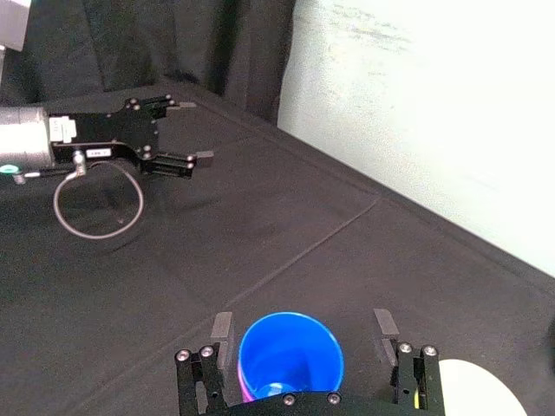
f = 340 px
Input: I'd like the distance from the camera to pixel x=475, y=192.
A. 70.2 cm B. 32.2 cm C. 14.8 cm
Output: A.
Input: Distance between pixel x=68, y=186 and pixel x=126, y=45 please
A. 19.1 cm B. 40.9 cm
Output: B.
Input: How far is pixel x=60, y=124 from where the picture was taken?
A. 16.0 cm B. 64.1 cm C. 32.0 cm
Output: C.
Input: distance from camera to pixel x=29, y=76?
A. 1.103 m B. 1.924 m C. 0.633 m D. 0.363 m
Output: C.
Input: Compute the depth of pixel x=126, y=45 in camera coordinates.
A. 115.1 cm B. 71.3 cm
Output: B.
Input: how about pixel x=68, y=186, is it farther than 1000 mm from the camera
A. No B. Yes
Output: A.
